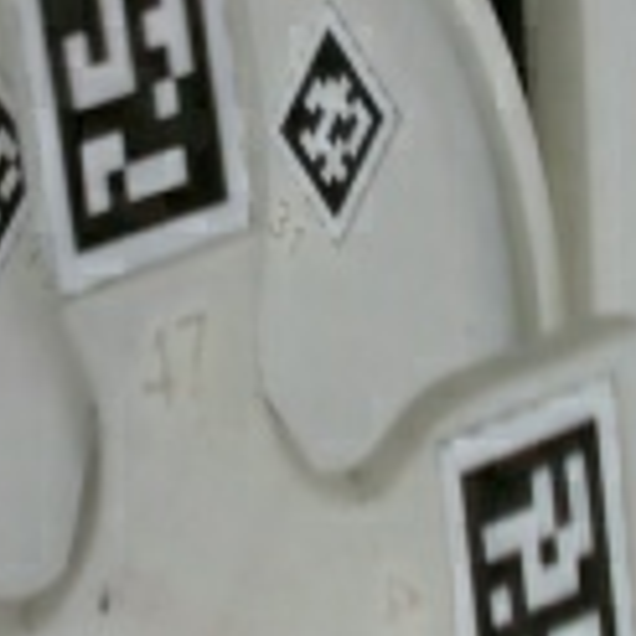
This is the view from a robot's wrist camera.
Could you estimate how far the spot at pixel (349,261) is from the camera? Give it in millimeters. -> 218 millimeters
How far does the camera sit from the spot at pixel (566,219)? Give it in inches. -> 8.4 inches
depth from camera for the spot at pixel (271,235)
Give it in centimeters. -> 21.3 centimeters
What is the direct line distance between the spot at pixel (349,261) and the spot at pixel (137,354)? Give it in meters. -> 0.121 meters
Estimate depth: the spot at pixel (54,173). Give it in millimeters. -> 99 millimeters
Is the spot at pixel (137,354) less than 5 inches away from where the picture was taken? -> yes
